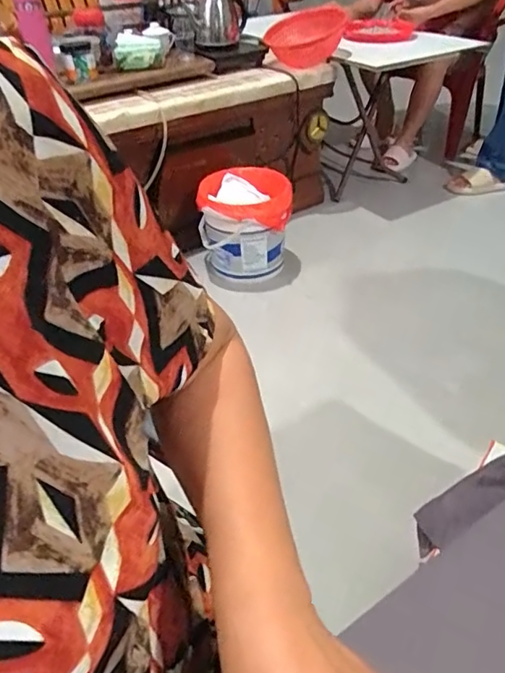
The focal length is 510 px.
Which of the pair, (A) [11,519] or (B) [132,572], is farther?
(B) [132,572]

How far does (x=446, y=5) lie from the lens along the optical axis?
6.582 feet

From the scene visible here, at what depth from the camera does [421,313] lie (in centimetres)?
176.8

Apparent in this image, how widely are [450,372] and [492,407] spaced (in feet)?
0.56

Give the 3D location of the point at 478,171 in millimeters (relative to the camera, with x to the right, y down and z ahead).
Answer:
(933, -679, 2101)

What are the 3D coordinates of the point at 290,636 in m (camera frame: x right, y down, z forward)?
(0.019, 0.150, 0.254)

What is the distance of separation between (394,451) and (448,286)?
797 mm

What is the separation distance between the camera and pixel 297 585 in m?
0.28

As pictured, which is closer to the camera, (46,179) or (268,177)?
(46,179)

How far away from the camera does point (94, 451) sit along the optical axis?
0.21 metres

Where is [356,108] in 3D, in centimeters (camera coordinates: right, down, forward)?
(42.2, -92.9, 207.1)

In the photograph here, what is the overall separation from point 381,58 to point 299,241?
25.24 inches

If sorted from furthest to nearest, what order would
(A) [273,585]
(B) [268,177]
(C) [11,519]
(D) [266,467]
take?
(B) [268,177], (D) [266,467], (A) [273,585], (C) [11,519]

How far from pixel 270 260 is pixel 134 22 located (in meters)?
1.15

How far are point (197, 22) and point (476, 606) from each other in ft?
6.88

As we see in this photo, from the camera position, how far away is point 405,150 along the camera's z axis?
2195mm

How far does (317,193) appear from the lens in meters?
2.13

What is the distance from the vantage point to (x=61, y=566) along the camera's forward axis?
20.9 centimetres

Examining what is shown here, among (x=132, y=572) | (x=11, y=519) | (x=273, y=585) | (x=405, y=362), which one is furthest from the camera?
(x=405, y=362)

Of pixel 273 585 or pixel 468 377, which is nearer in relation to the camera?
pixel 273 585

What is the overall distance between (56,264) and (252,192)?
1.46m

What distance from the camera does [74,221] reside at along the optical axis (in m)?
0.22

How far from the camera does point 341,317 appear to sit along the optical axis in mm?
1817
